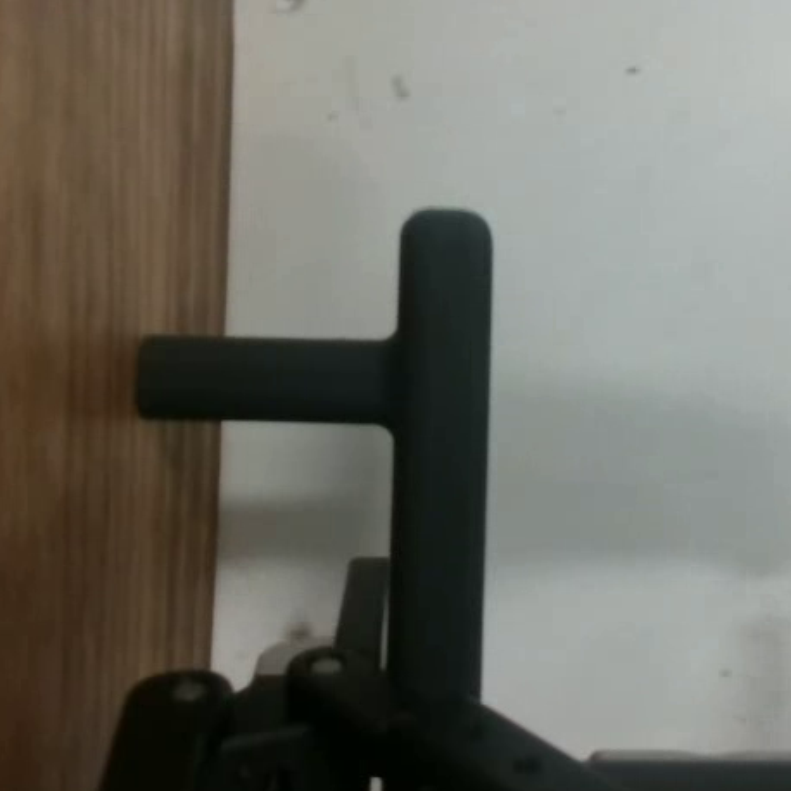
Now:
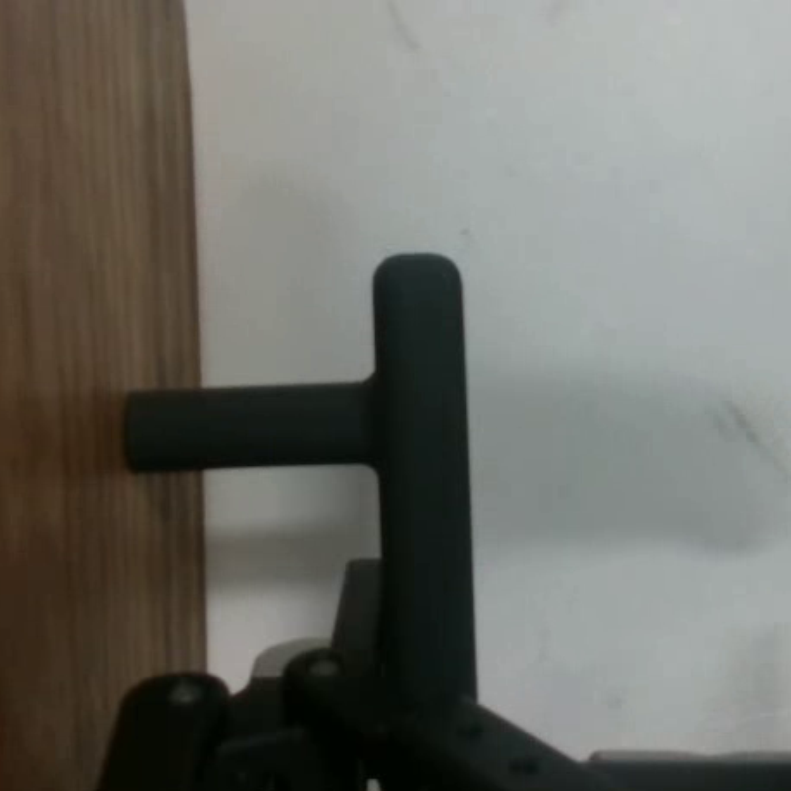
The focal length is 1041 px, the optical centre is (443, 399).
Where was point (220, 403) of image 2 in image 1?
moved
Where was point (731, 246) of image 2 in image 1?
out of view
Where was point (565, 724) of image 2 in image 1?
out of view
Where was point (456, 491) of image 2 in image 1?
moved
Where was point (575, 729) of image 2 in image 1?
out of view
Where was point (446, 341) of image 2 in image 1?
moved
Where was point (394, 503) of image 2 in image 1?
moved
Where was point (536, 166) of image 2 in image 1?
out of view
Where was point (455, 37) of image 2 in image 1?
out of view
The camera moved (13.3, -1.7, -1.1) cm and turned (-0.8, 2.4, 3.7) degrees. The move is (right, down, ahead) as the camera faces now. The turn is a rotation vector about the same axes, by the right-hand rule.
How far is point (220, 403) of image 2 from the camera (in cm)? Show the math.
Same point in image 1: it moved, so can't triangulate
Estimated depth ≈ 15.2 cm
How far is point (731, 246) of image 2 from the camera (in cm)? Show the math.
Same point in image 1: out of view, so can't triangulate
Estimated depth ≈ 24.5 cm
